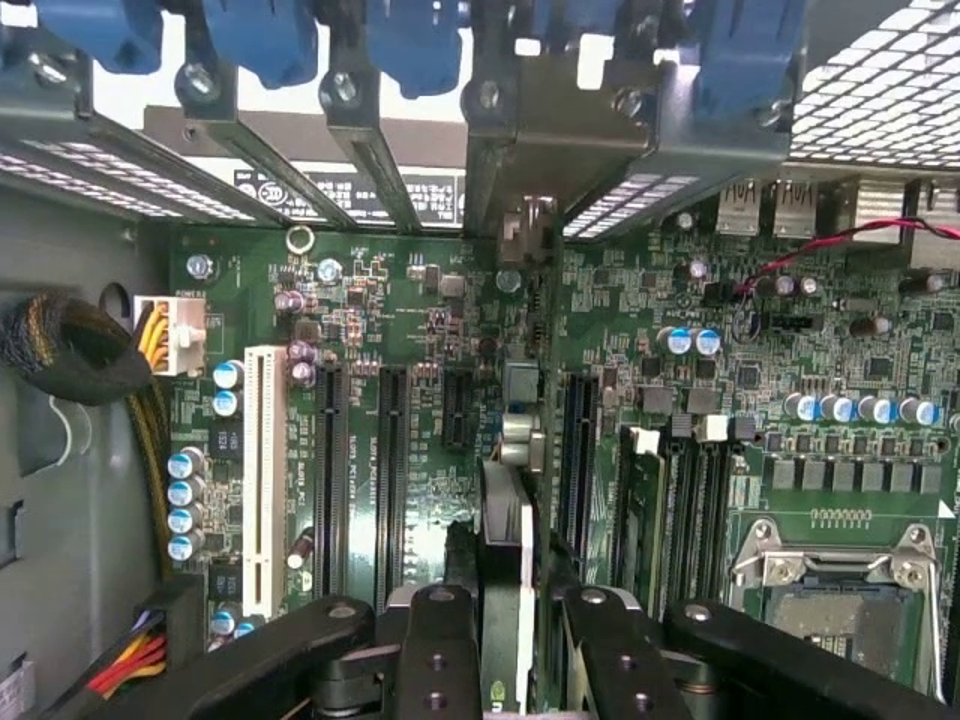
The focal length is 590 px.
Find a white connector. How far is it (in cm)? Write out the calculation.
Location: (264, 360)
Opposite edges: (243, 482), (285, 482)
Span in pixels = 285 - 243 = 42 px
Actual span ≈ 1.3 cm
Distance from the camera = focal length · actual span / span in pixels = 590 · 1.3 / 42 = 18.3 cm
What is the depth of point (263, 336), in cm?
19.3
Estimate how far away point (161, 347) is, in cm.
16.7
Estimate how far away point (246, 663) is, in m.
0.083
